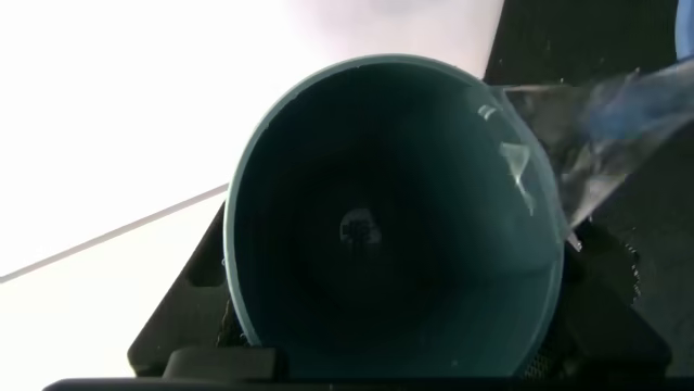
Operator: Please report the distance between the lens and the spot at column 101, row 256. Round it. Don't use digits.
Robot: thirty-one centimetres
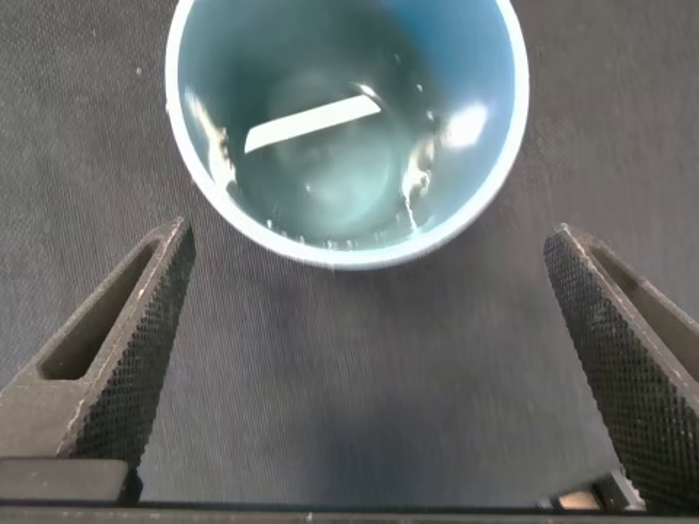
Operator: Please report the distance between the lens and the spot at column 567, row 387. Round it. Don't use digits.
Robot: twenty centimetres
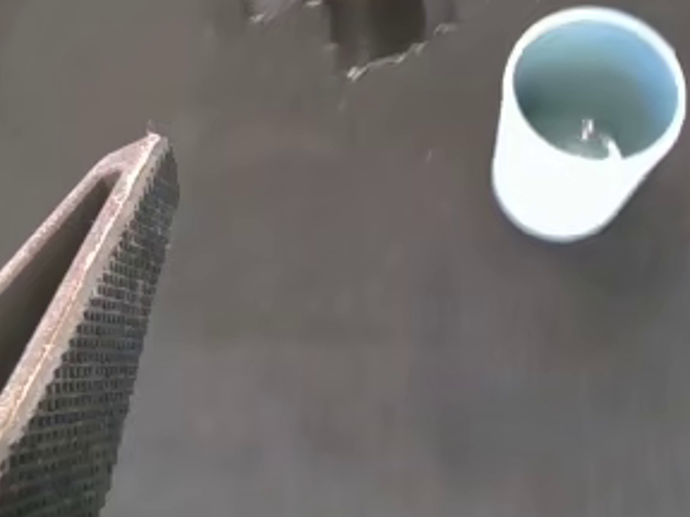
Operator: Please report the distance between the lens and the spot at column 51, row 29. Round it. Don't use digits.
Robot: forty-five centimetres
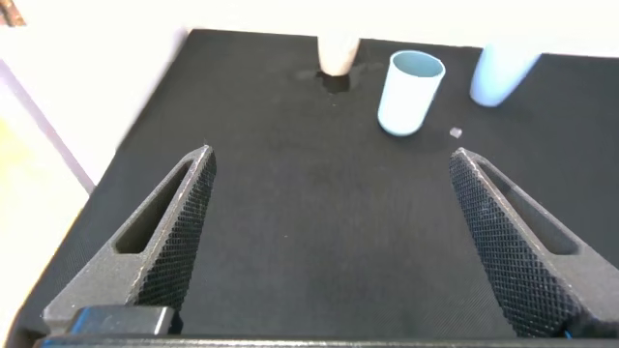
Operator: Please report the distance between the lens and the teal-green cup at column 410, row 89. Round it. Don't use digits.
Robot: thirty-nine centimetres
